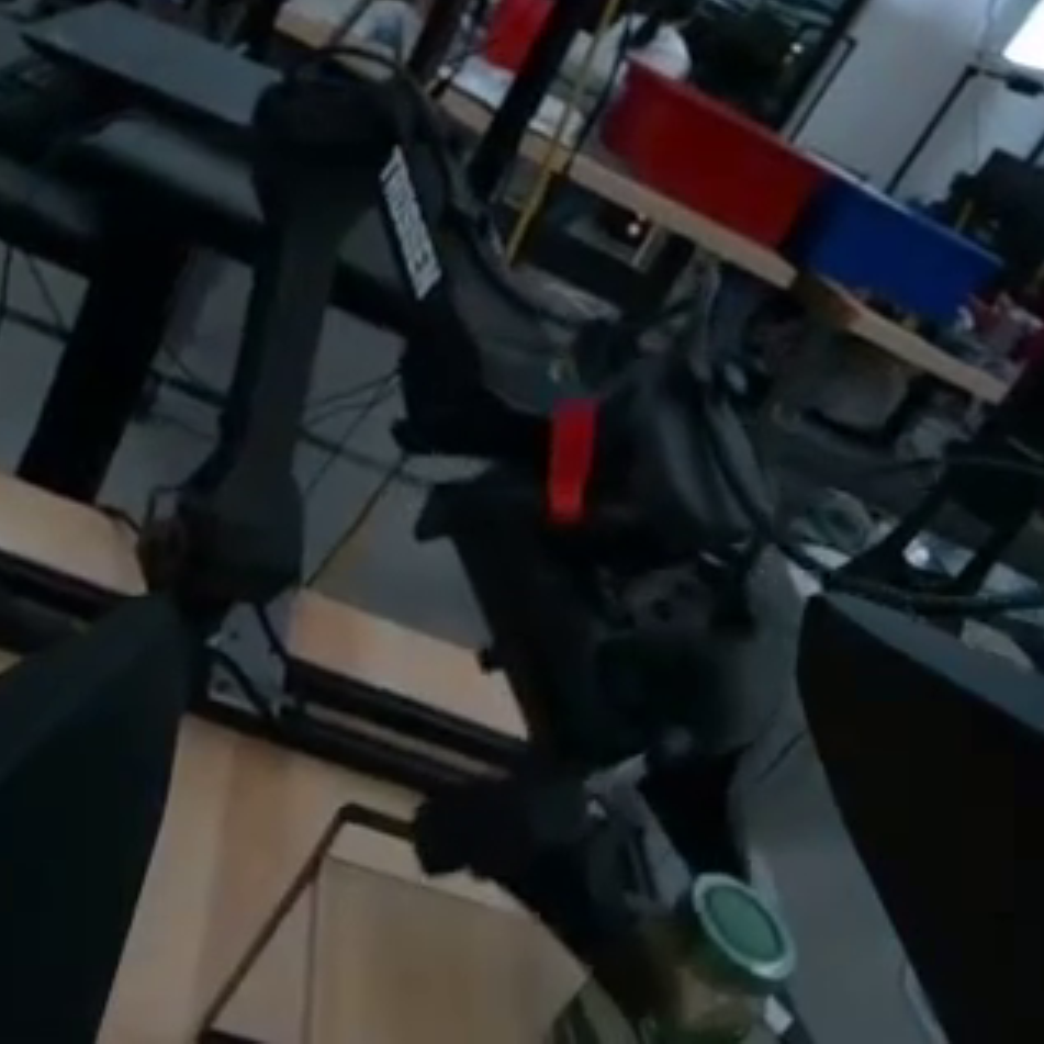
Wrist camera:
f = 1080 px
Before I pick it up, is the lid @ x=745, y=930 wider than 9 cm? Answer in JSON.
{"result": false}
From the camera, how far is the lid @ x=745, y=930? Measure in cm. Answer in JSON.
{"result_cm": 39.7}
